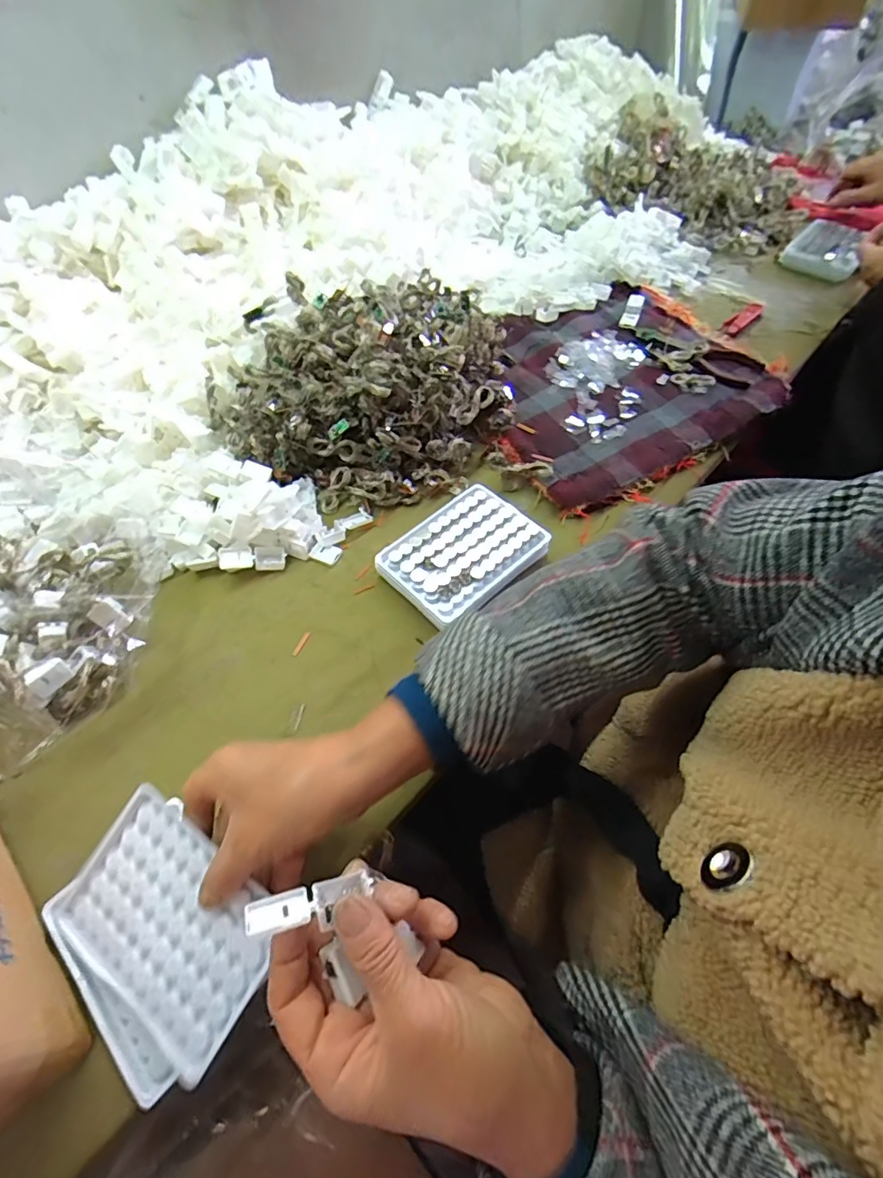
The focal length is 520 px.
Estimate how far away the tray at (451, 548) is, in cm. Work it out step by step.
Opposite edges: (404, 597), (523, 511)
Real span ≈ 13.0 cm
Span in the image = √((523 - 404)² + (597 - 511)²) = 147 px
Distance from the camera = focal length × real span / span in the image = 520 × 13.0 / 147 = 46.0 cm
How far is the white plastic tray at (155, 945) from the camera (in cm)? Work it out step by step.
Opposite edges: (150, 785), (140, 1107)
Real span ≈ 18.7 cm
Span in the image = √((150 - 140)² + (1107 - 785)²) = 322 px
Distance from the camera = focal length × real span / span in the image = 520 × 18.7 / 322 = 30.2 cm
